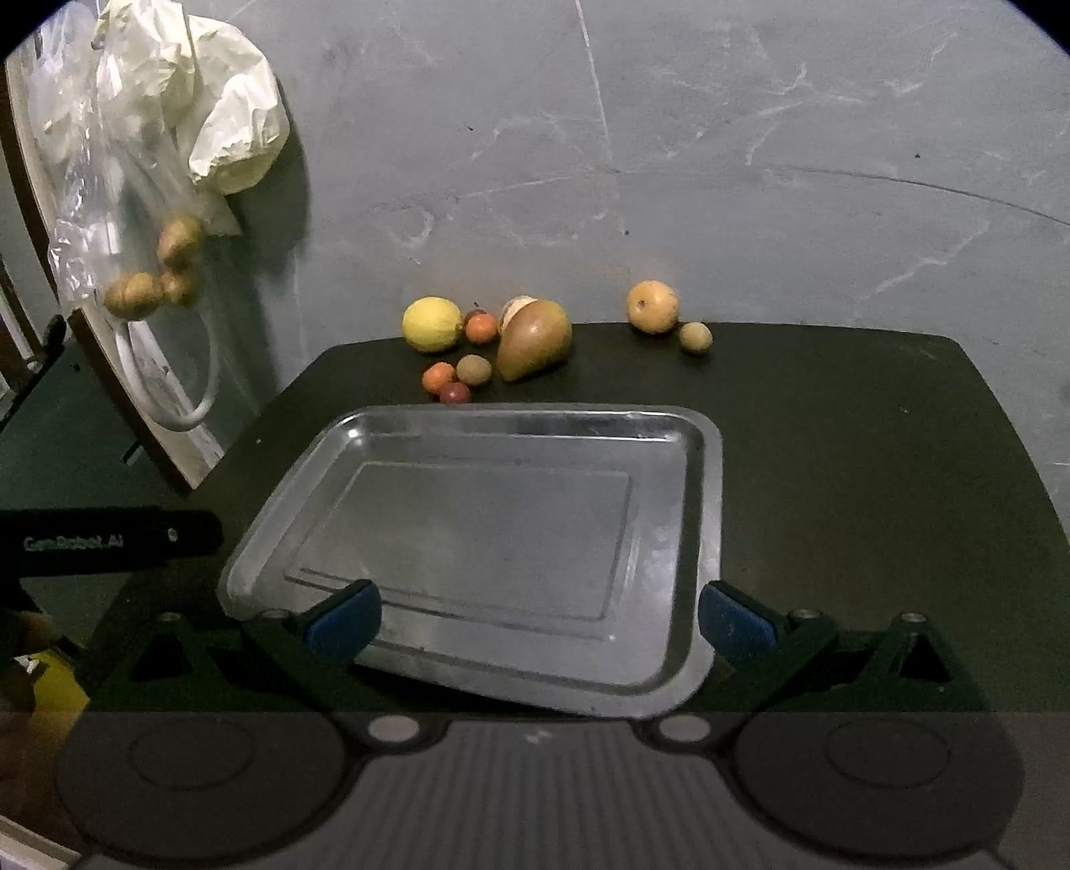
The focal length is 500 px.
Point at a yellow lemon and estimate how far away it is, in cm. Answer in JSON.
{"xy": [432, 323], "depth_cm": 44.7}
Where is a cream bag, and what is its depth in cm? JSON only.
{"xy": [228, 134], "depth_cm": 34.4}
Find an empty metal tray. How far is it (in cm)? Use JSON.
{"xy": [703, 482], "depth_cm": 26.2}
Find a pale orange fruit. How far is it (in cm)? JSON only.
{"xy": [653, 306], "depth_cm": 38.8}
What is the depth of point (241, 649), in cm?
7.5
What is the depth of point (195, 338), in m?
0.568
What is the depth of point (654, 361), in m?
0.382
